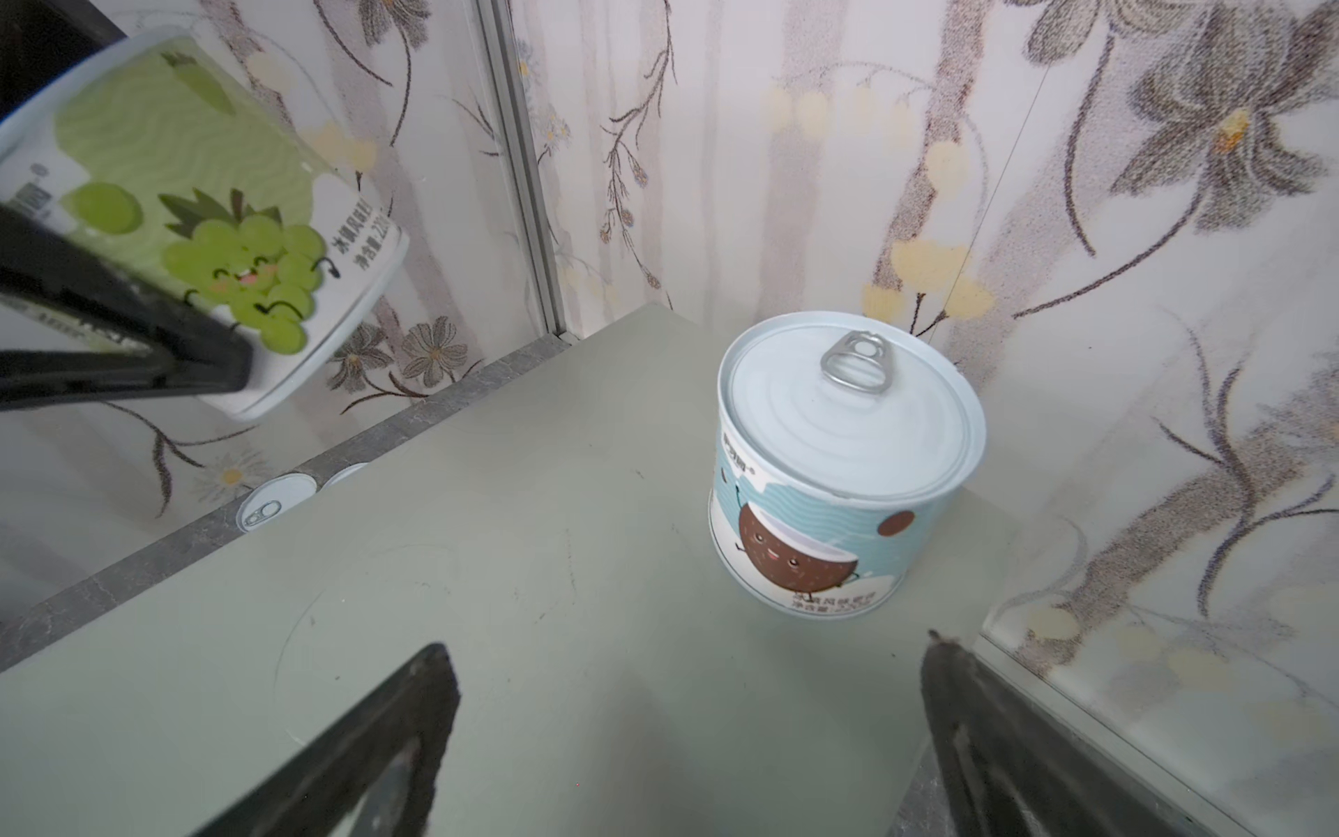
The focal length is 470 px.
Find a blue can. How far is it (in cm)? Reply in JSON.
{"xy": [853, 420], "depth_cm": 13.6}
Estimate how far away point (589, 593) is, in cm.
16.3
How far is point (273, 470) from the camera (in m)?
0.654
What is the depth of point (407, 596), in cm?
16.1
